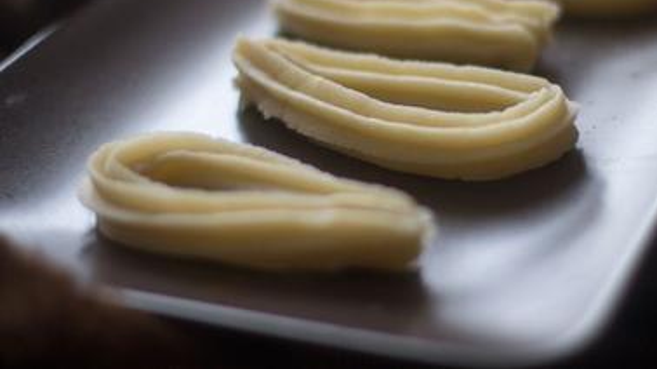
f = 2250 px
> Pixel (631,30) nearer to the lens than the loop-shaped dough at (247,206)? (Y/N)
N
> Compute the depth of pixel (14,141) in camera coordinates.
Along the camera's viewing axis, pixel (14,141) is 575 millimetres out.
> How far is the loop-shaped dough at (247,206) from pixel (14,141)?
The real-world distance between the loop-shaped dough at (247,206) and pixel (14,141) is approximately 80 millimetres.
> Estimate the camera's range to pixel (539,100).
The z-distance from the camera to pixel (539,100) is 570 millimetres.
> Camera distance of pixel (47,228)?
The image puts pixel (47,228) at a depth of 541 millimetres.
